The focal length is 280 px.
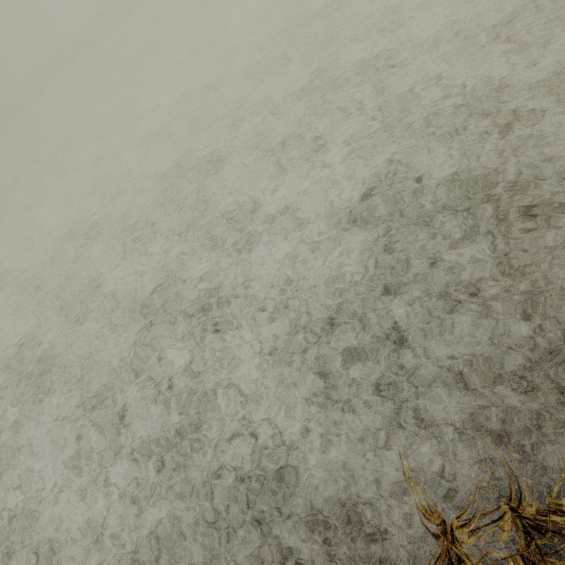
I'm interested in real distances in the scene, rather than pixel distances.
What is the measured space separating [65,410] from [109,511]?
2.71 metres

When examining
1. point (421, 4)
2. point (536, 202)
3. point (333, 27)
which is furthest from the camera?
point (333, 27)

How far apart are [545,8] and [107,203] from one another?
13.2 m

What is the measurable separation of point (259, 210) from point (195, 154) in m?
4.58

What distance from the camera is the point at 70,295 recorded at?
8.61 meters

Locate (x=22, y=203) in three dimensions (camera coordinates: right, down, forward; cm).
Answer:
(-1556, -473, 1691)

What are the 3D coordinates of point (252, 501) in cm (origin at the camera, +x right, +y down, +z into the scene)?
(-39, 288, 371)

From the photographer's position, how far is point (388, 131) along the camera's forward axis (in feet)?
19.1

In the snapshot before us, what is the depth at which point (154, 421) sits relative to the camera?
501 cm

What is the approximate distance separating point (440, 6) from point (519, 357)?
28.8 ft

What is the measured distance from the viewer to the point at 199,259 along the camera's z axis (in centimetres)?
666

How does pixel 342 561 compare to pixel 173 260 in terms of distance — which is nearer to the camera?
pixel 342 561

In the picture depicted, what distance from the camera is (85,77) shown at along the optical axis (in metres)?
29.8

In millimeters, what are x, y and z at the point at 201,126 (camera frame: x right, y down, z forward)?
(-2940, -5671, 10281)

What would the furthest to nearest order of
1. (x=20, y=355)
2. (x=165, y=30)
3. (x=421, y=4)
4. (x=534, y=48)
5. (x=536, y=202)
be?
(x=165, y=30)
(x=20, y=355)
(x=421, y=4)
(x=534, y=48)
(x=536, y=202)

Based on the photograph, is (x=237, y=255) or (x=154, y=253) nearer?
(x=237, y=255)

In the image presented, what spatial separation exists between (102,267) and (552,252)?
10149 millimetres

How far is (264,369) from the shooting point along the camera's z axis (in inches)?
179

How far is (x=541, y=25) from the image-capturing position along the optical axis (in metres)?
5.36

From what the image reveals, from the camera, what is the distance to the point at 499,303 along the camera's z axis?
3541mm

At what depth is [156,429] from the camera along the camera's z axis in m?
4.92

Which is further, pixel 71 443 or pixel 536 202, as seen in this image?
pixel 71 443

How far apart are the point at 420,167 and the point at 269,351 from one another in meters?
4.19
